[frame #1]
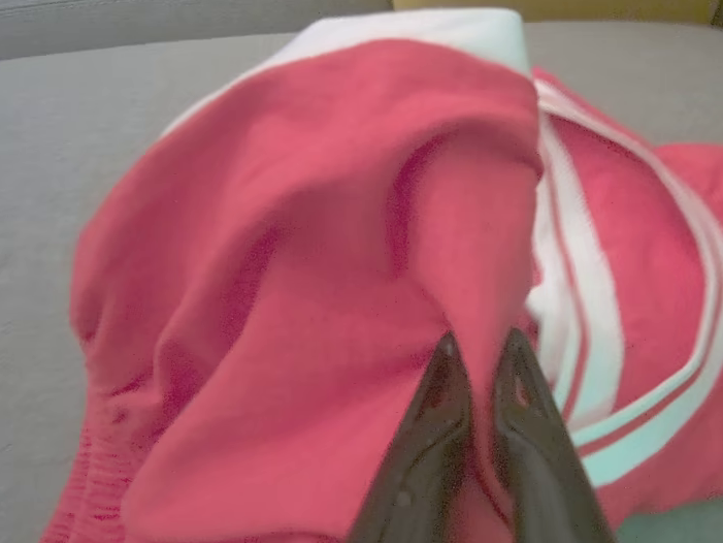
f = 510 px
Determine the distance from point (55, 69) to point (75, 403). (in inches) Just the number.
9.1
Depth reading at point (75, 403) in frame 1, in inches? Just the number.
7.7
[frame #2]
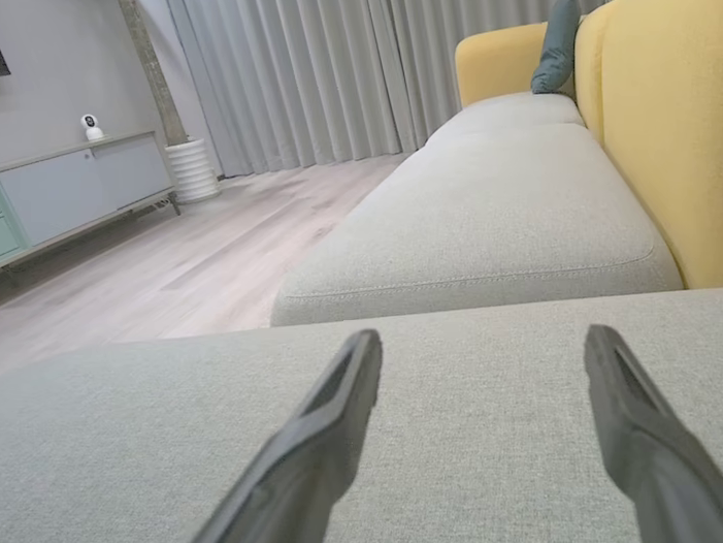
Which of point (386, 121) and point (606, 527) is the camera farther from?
point (386, 121)
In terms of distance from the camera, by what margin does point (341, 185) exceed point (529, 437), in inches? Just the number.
116.9
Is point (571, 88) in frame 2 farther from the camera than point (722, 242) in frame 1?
yes
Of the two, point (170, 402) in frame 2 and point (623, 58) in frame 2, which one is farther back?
point (623, 58) in frame 2
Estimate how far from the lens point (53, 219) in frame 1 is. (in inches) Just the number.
9.8
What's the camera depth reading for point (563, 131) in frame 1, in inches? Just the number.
8.2
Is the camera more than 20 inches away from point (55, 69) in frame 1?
no
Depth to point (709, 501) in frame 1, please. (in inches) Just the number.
5.8
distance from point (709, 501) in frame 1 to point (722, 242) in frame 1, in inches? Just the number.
3.7
